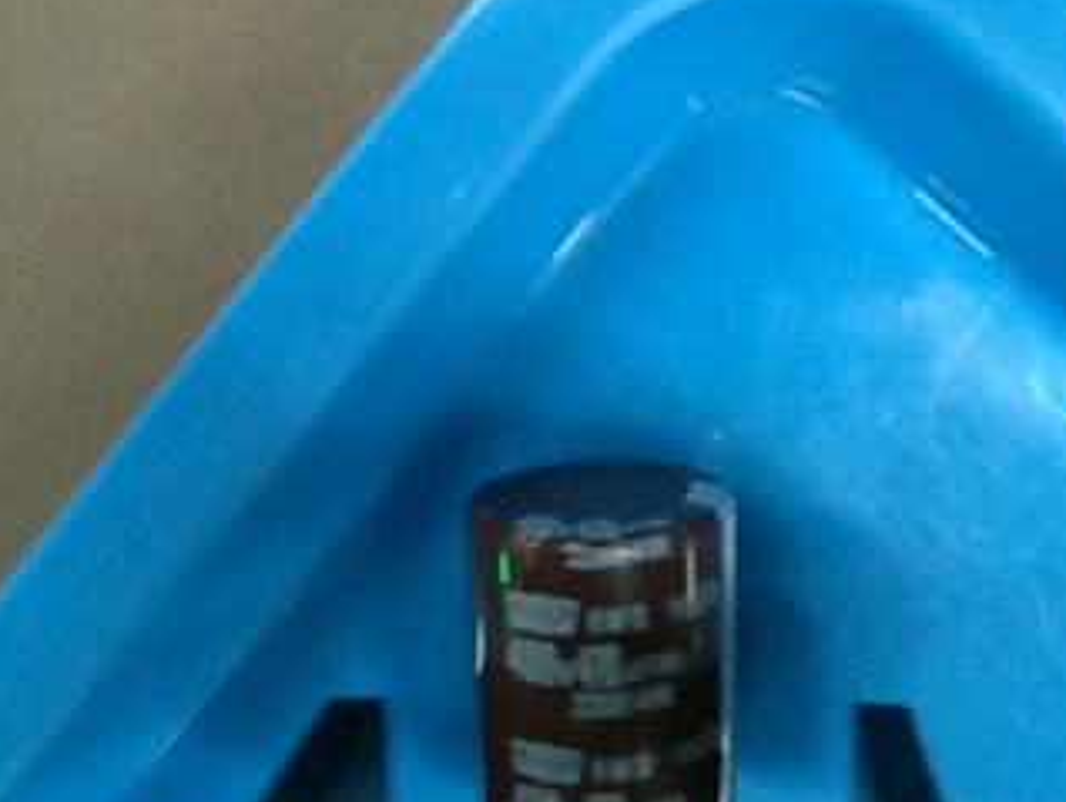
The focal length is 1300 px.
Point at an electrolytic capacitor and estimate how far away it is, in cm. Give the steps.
Position in the image: (605, 696)
Endpoints: (481, 703), (729, 703)
Apparent size = 729 − 481 = 248 px
True size ≈ 2.8 cm
Depth = focal length × true size ÷ apparent size = 1300 × 2.8 ÷ 248 = 14.7 cm
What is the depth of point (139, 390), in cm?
15.7
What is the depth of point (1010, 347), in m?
0.16
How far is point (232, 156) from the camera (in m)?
0.15
